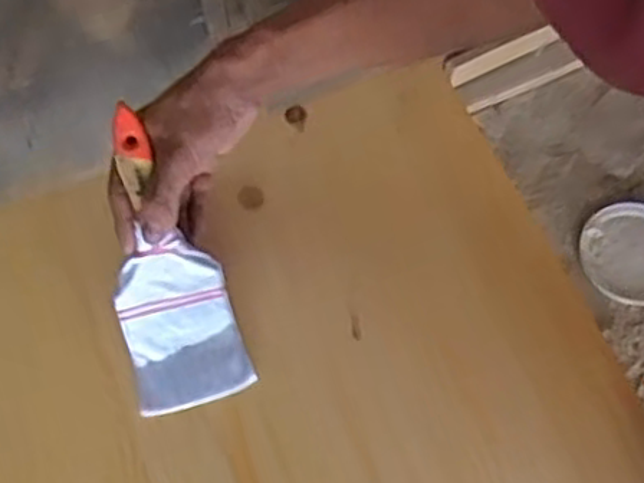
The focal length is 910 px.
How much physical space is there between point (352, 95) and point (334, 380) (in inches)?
8.88

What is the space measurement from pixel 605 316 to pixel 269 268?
0.925m

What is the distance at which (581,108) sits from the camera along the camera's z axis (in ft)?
5.179

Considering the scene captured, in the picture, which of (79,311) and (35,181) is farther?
(35,181)

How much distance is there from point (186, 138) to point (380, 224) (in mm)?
181

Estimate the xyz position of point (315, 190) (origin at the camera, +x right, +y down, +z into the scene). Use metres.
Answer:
(-0.005, -0.040, 0.711)

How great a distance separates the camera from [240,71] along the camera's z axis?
0.578m

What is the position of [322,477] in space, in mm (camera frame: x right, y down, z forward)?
(0, 173, 666)

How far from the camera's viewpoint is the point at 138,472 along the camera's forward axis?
644 millimetres

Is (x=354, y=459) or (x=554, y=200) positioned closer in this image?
(x=354, y=459)

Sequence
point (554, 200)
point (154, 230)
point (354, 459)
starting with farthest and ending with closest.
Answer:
point (554, 200) > point (354, 459) > point (154, 230)

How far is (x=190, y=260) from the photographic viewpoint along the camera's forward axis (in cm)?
62.0

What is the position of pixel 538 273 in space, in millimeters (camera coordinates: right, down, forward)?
(163, 24, 692)

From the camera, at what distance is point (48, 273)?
2.156 ft

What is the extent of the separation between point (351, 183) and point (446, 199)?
0.074 metres

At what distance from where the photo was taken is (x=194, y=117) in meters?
0.593

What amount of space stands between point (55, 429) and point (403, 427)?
0.828 feet

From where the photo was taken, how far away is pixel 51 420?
2.088 ft

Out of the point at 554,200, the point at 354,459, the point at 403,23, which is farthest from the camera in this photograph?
the point at 554,200

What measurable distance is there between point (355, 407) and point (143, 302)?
0.587 ft

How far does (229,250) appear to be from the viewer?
2.260ft

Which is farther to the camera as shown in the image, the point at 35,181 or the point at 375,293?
the point at 35,181

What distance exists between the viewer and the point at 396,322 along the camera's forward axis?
2.257 feet
